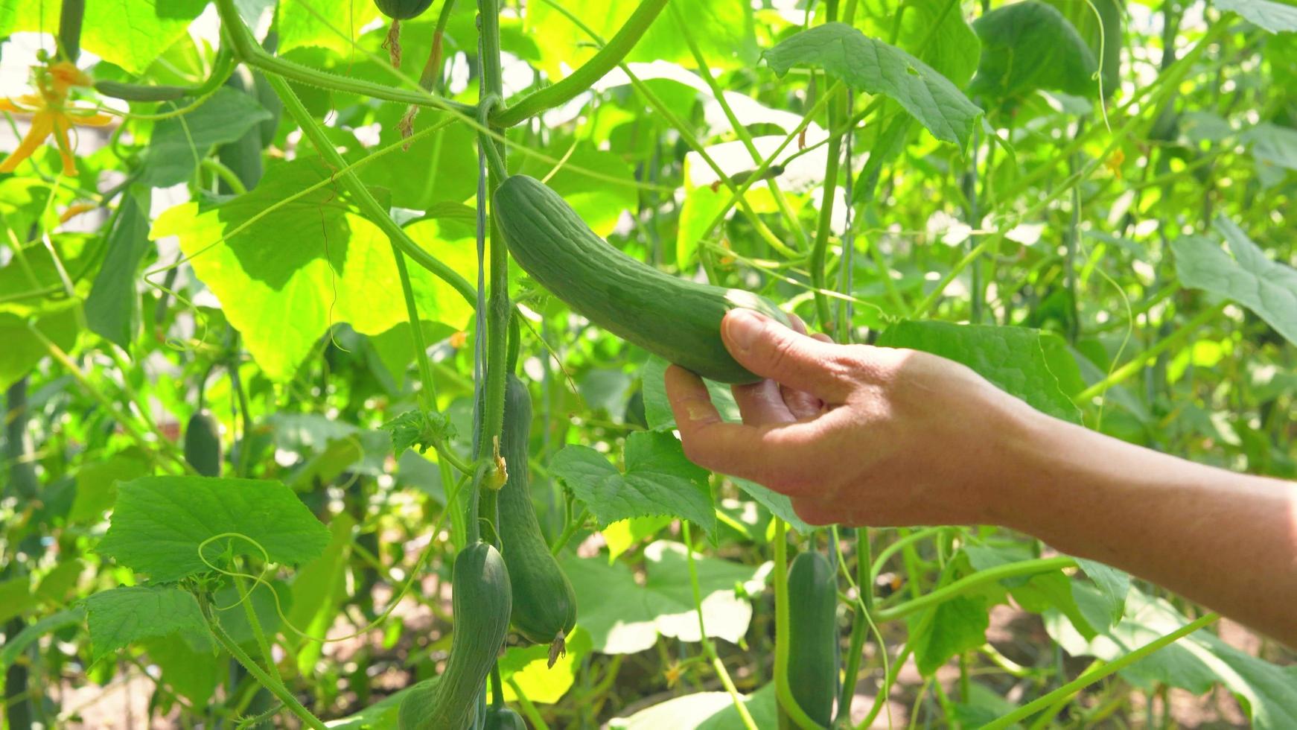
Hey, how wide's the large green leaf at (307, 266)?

0.132 m.

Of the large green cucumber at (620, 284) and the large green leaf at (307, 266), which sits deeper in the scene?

The large green leaf.

